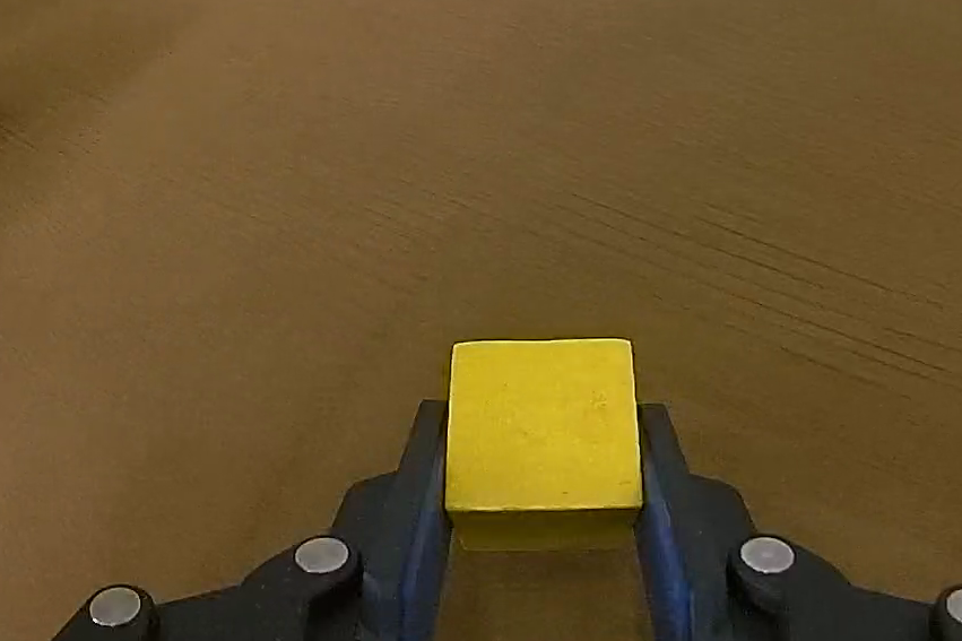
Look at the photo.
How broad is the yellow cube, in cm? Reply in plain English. Measured across, the yellow cube comes to 3.0 centimetres.
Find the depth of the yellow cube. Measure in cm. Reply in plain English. The distance from the camera to the yellow cube is 10.5 centimetres.
